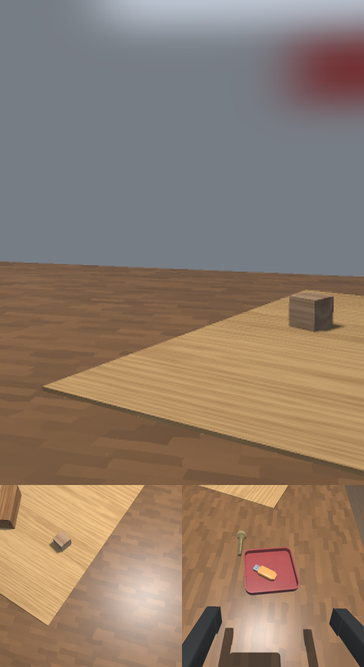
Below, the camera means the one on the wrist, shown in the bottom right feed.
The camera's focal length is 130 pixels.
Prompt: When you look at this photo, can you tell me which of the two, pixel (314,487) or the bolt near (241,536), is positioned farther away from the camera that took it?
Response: pixel (314,487)

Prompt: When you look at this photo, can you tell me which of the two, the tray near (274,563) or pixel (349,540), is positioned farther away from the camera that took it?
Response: pixel (349,540)

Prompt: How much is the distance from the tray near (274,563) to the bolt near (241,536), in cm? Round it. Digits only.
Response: 10

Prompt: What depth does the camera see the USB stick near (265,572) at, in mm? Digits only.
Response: 249

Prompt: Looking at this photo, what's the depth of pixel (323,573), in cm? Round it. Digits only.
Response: 28

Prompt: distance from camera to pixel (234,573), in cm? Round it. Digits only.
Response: 26

